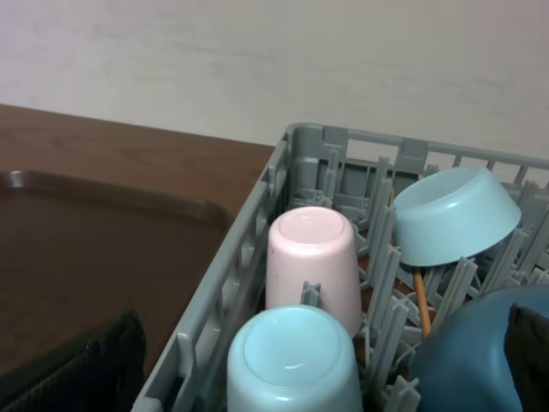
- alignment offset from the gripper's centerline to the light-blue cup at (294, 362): 1.0 cm left / 5.6 cm down
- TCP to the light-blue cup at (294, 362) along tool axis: 4.4 cm
